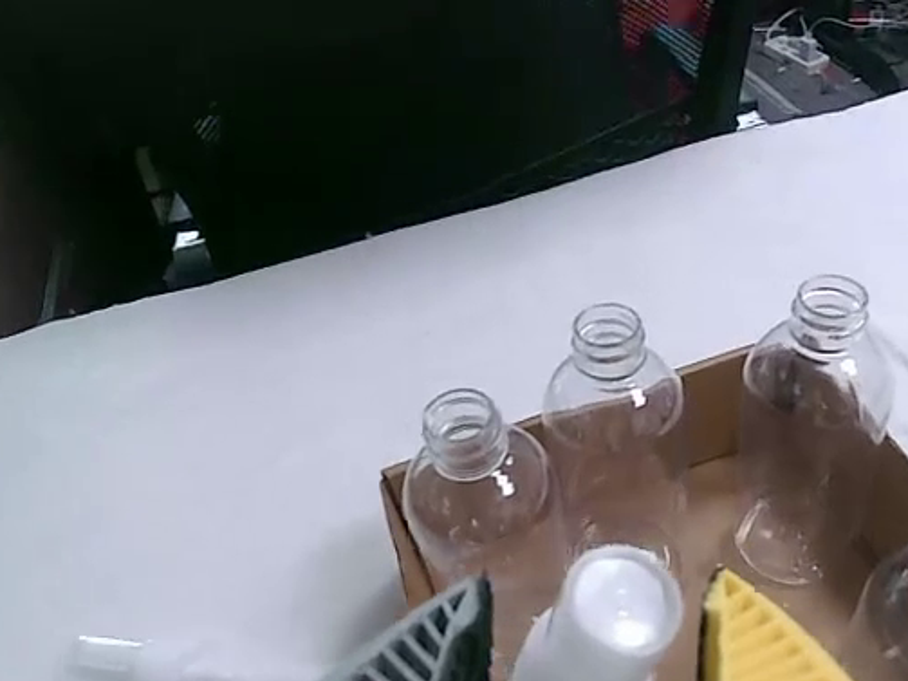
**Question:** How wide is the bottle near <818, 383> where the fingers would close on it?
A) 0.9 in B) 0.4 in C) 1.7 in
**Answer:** C

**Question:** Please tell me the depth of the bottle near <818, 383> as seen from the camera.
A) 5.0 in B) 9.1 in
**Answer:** B

